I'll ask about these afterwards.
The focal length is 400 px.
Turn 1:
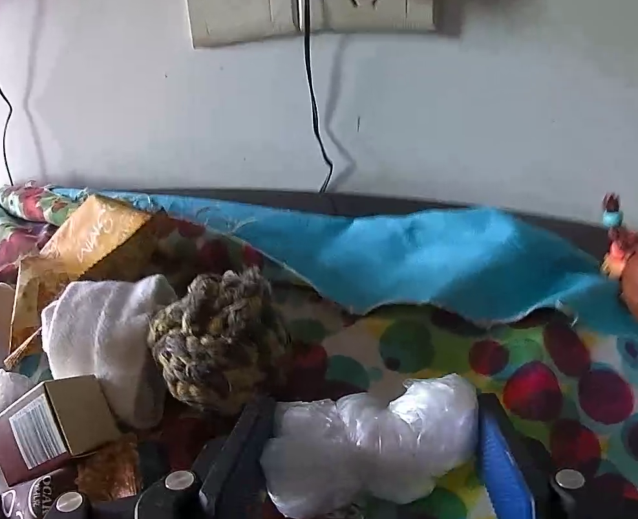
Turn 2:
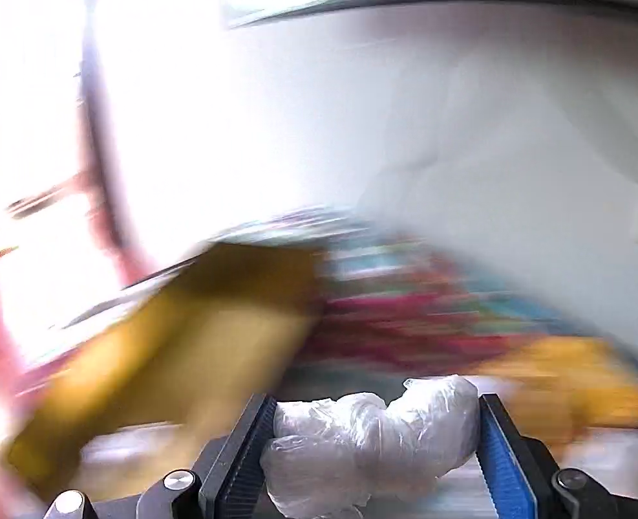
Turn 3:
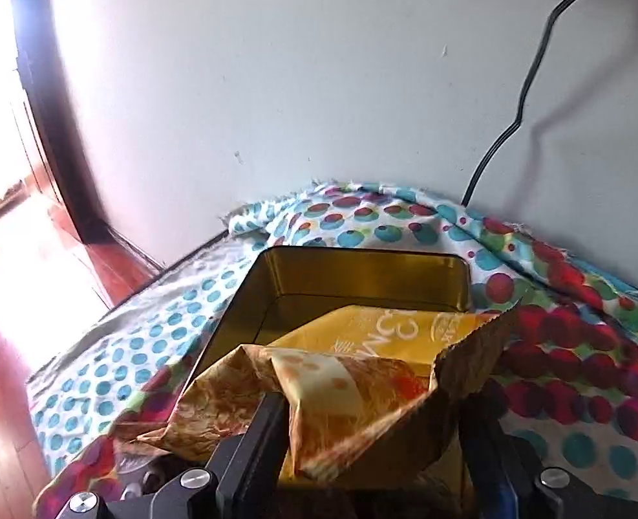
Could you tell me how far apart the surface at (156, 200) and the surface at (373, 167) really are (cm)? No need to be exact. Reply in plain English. About 80 cm, straight-line.
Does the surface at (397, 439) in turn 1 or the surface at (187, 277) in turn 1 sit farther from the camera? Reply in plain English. The more distant is the surface at (187, 277) in turn 1.
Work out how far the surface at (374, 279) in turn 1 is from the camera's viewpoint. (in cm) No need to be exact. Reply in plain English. The depth is 19 cm.
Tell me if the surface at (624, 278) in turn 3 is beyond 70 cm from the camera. nope
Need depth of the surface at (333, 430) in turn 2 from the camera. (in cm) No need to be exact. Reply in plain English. It's roughly 10 cm from the lens.
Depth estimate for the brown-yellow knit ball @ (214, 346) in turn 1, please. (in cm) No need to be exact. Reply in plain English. 13 cm, roughly.
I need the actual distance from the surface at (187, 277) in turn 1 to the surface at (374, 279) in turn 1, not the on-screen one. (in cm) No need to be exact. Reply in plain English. Approximately 11 cm.
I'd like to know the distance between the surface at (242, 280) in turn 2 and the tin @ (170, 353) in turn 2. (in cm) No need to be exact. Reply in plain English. Estimated: 13 cm.
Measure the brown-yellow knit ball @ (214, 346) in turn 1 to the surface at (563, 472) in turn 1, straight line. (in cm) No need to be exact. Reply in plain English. Straight line: 11 cm.
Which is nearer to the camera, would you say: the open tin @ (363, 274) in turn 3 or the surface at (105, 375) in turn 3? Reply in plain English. Going with the open tin @ (363, 274) in turn 3.
